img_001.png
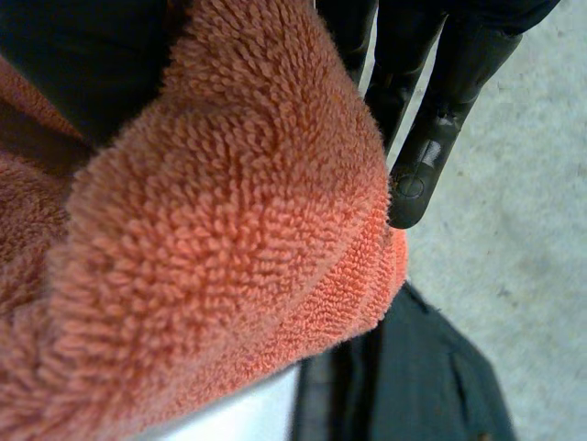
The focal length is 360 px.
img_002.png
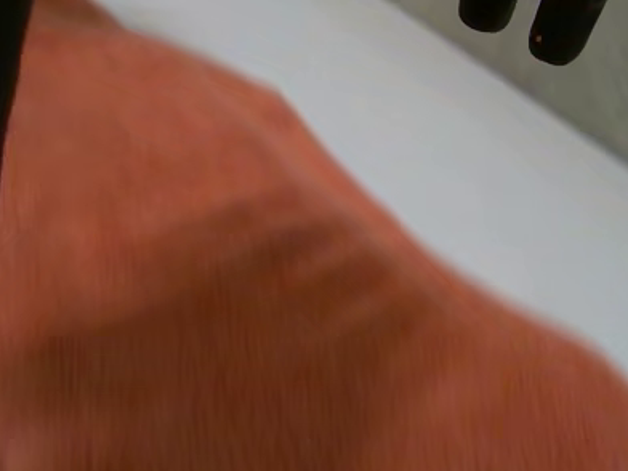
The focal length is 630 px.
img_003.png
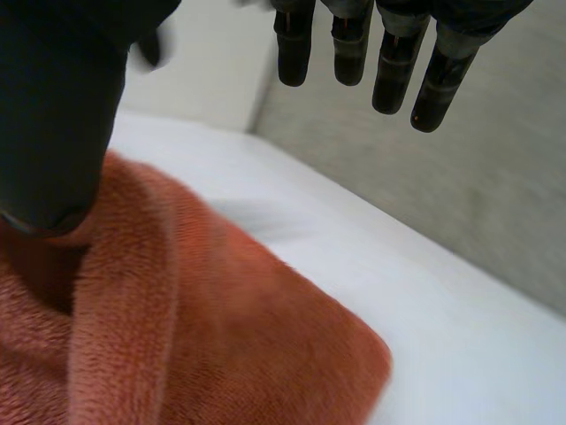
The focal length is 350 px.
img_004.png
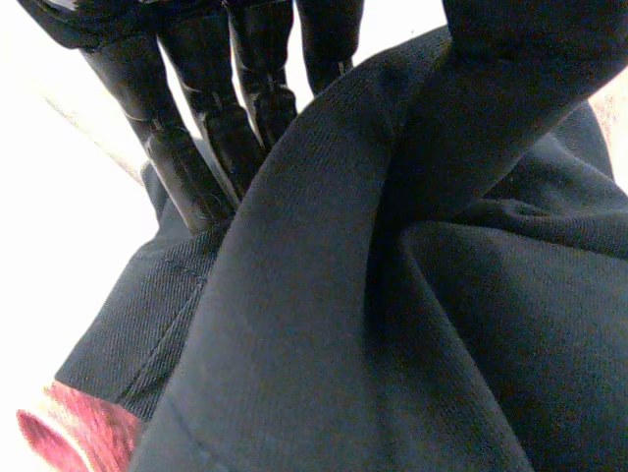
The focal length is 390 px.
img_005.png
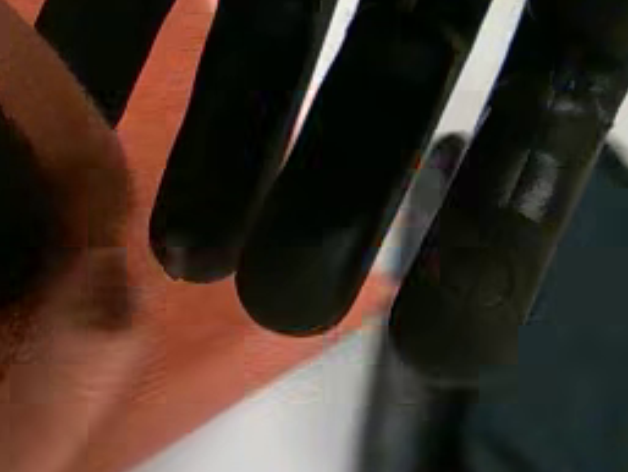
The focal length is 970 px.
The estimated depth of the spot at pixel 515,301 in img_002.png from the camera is 33.1 centimeters.
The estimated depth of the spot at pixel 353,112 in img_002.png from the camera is 42.5 centimeters.
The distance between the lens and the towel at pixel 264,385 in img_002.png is 22.0 centimeters.
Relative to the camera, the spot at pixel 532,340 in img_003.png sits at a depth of 42.8 centimeters.
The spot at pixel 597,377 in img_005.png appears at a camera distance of 33.3 centimeters.
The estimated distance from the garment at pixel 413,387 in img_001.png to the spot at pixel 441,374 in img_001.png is 5.0 centimeters.
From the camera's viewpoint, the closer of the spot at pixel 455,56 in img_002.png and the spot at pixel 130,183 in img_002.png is the spot at pixel 130,183 in img_002.png.
